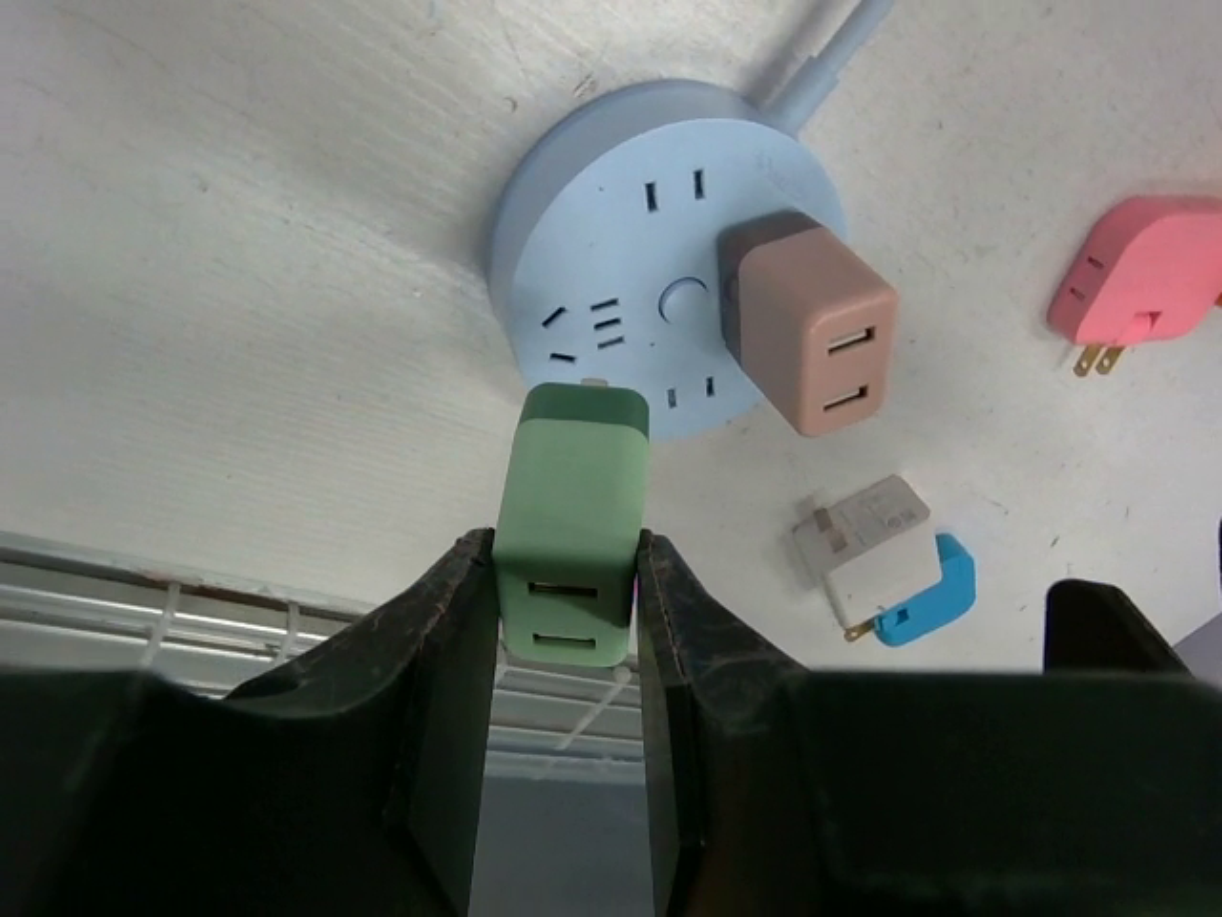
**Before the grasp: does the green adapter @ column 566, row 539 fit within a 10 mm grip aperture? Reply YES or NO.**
NO.

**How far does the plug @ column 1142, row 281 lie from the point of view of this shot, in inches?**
Estimated at 10.9 in.

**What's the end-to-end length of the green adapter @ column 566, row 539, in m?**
Estimated 0.056 m.

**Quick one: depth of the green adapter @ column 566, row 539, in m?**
I'd estimate 0.133 m.

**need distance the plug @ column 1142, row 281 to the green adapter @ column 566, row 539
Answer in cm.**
Somewhere around 26.7 cm.

